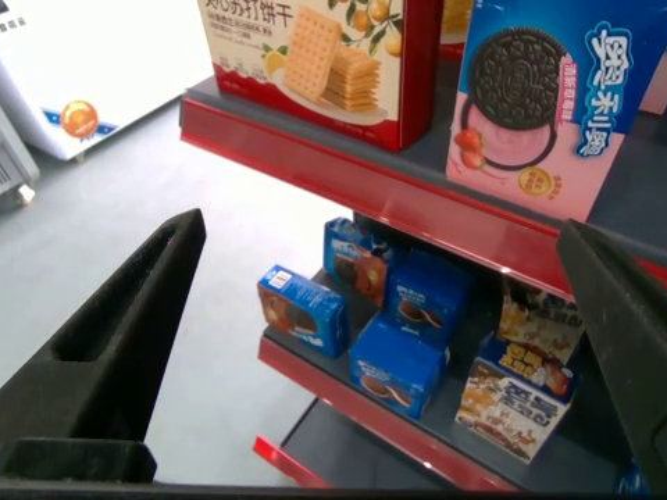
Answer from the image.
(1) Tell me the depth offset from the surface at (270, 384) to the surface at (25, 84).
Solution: 43.1 cm
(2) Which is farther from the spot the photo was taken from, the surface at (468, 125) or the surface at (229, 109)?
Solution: The surface at (229, 109)
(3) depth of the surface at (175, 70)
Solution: 207.4 cm
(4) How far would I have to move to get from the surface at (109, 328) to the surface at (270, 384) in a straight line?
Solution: 115.0 cm
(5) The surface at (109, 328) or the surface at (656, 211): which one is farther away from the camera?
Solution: The surface at (656, 211)
